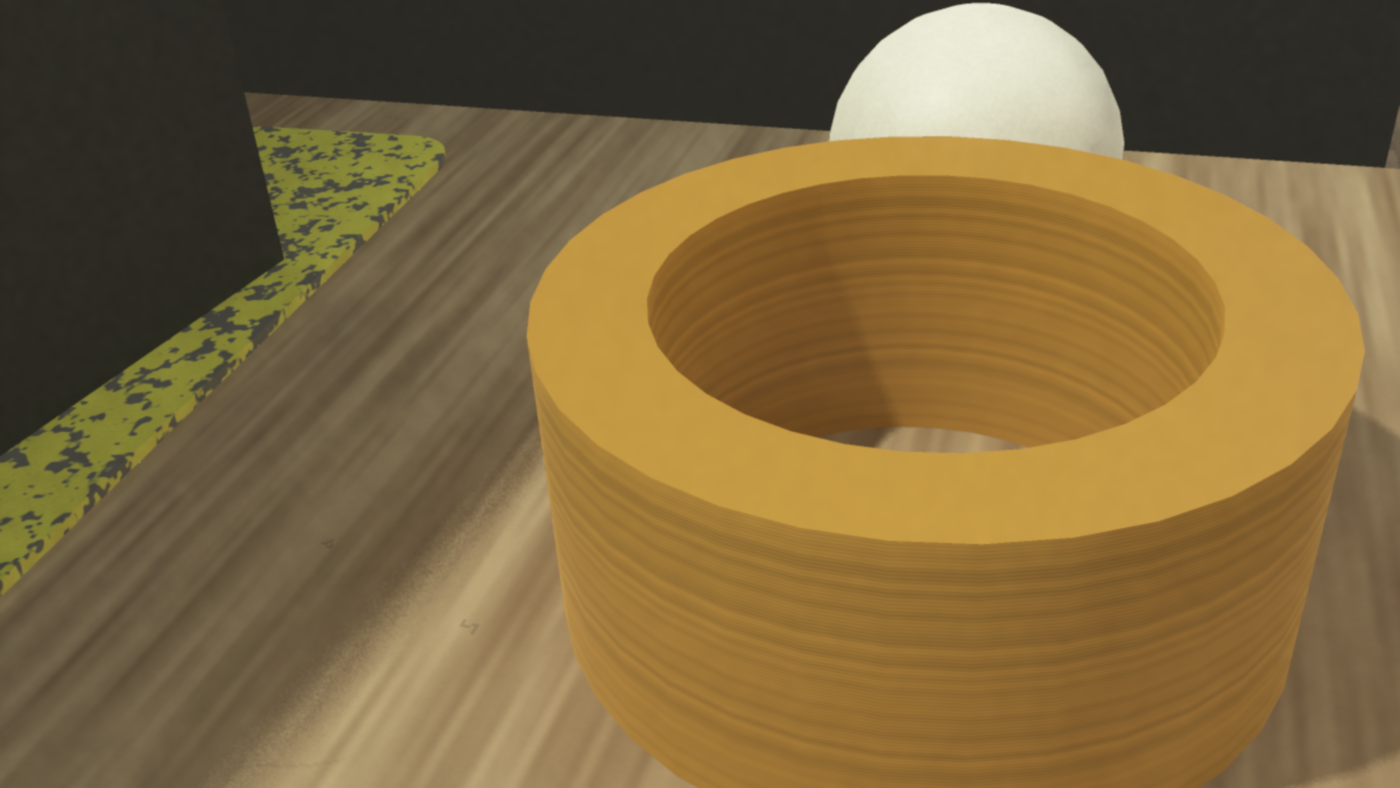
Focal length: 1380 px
For the spot at [730, 279] versus the spot at [1033, 594], the deeper object is the spot at [730, 279].
Looking at the spot at [635, 551] and the spot at [866, 342], what sits nearer the lens is the spot at [635, 551].
The spot at [1066, 673] lies at roughly 15.1 cm from the camera.
Looking through the camera, the spot at [754, 284] is about 22.0 cm away.
The camera sees the spot at [1034, 346] at a depth of 22.6 cm.
